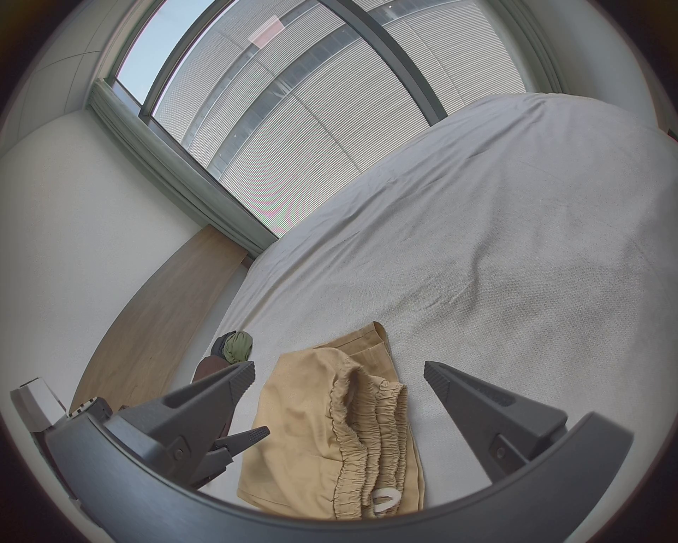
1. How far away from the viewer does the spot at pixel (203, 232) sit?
Around 114.3 cm.
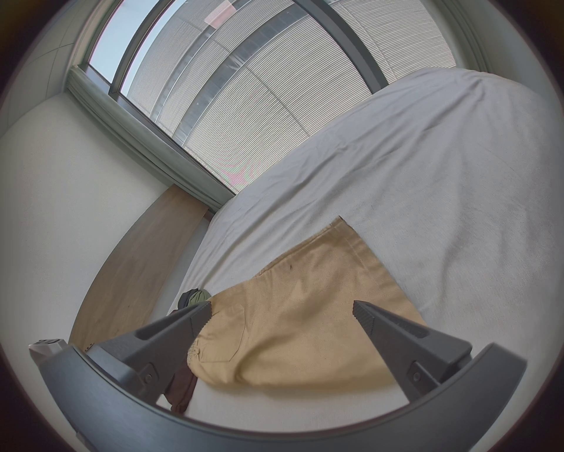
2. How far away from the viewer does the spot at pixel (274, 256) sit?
Around 36.3 cm.
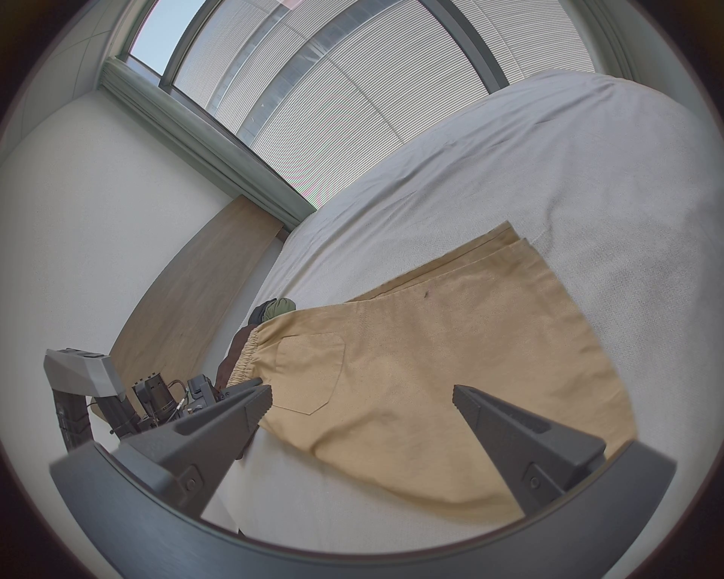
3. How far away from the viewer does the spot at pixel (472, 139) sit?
Around 40.5 cm.
